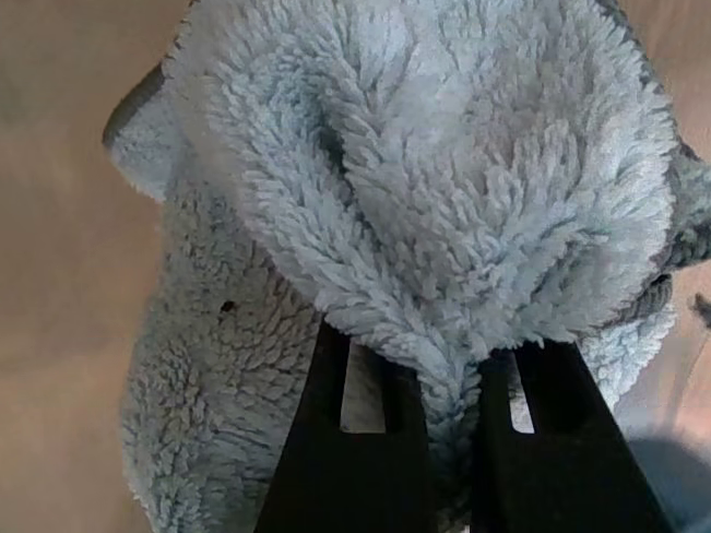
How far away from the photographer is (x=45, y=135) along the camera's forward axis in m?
0.291

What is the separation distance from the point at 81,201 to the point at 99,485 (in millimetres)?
167

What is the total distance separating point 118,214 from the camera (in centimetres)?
32.2

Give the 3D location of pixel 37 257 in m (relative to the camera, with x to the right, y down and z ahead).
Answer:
(-0.139, -0.004, 0.315)

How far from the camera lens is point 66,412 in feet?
1.173

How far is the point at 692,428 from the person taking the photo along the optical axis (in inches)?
29.08

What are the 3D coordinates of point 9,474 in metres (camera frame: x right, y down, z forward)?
(-0.173, 0.104, 0.359)

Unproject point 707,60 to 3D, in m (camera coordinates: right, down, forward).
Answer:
(0.232, -0.135, 0.458)

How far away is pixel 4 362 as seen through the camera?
33.1 centimetres

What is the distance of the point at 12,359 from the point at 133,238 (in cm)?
7.9

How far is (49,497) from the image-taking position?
0.376m

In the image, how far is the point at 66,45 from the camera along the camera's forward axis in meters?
0.278

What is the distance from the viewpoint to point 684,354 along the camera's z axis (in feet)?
2.191

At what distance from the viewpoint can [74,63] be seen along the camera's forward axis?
11.14 inches
